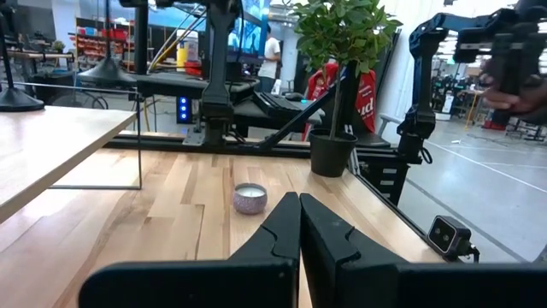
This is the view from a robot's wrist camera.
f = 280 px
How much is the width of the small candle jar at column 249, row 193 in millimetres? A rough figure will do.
around 68 millimeters

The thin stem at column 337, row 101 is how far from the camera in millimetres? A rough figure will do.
around 772 millimeters

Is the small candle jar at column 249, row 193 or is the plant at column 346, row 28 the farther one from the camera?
the plant

